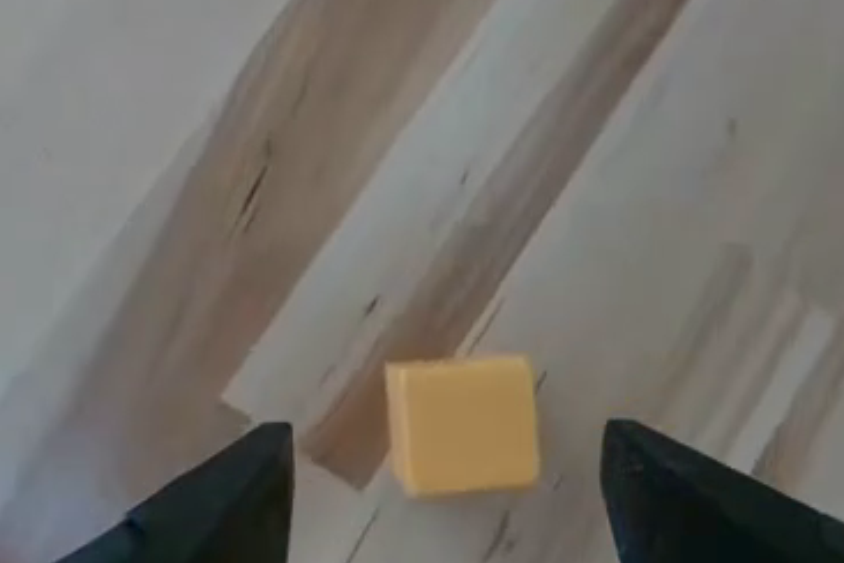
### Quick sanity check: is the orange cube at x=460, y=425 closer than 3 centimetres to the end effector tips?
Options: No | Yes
No

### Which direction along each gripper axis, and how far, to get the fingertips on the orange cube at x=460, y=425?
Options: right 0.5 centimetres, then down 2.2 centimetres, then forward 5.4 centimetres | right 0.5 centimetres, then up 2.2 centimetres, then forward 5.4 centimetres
right 0.5 centimetres, then down 2.2 centimetres, then forward 5.4 centimetres

